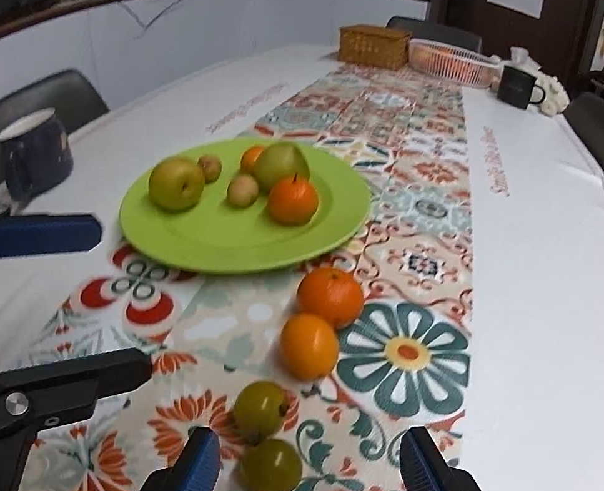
Operator: What's the z-distance of the spot at pixel <102, 291> from the camera?
Robot: Its depth is about 26.4 centimetres.
Operator: Work out how far the patterned floral table runner @ <405, 357> is from the camera's viewpoint.
Robot: Its depth is about 22.5 centimetres.
Operator: Given the spot at pixel <394, 289> and the spot at pixel <167, 425>, return the one closer to the camera.
Robot: Looks like the spot at pixel <167, 425>.
Operator: Is the spot at pixel <161, 15> farther from the camera than the spot at pixel <416, 14>, or is it the other way around?
Robot: The spot at pixel <416, 14> is more distant.
Operator: the spot at pixel <491, 152> or the spot at pixel <123, 467> nearer to camera
Robot: The spot at pixel <123, 467> is the nearer one.
Operator: How far would I have to move to get from the patterned floral table runner @ <405, 357> to the spot at pixel <416, 14> in a straight line?
Robot: The distance is about 199.8 centimetres.
